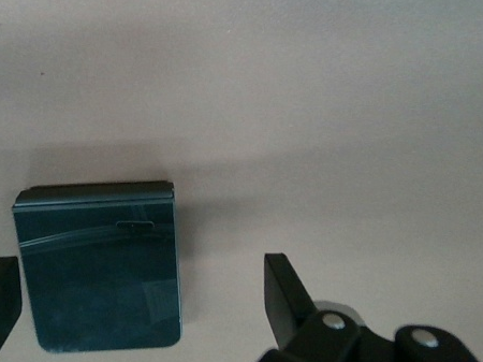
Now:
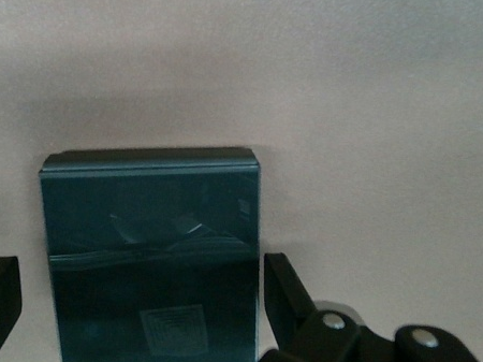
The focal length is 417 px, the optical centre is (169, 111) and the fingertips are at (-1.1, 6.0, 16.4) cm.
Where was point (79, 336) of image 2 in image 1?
[50, 322]
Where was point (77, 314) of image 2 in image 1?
[47, 305]
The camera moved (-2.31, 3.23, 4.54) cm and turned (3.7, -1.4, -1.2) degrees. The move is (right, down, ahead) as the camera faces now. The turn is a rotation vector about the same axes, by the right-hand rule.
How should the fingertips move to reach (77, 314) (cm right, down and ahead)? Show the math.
Match in image 1: (47, 305)
Lens distortion: small, but the parallax is too slight for a reliable depth
Depth ≈ 14.5 cm
Right of the camera = (x - centre x) × depth / focal length = (77 - 169) × 14.5 / 417 = -3.2 cm
Down from the camera = (y - centre y) × depth / focal length = (314 - 111) × 14.5 / 417 = 7.1 cm
Offset = (right, down, depth) - fingertips = (-3.2, 7.1, 14.5) - (-1.1, 6.0, 16.4) = (-2.1, 1.1, -1.9) cm
Would the fingertips close on that exact spot? maybe
